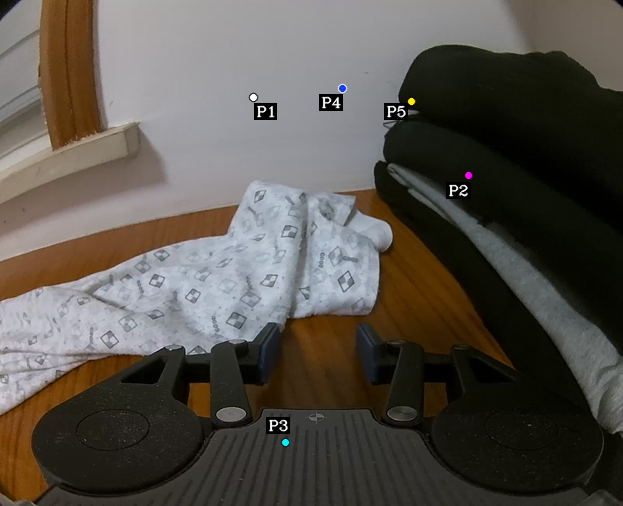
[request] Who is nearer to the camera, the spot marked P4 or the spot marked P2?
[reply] spot marked P2
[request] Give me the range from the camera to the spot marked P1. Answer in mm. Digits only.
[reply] 248
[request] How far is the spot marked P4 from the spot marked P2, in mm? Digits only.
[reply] 158
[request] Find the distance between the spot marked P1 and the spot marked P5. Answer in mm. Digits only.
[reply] 156
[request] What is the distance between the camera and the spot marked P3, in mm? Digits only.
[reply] 50
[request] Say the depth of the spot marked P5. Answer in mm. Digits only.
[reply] 246
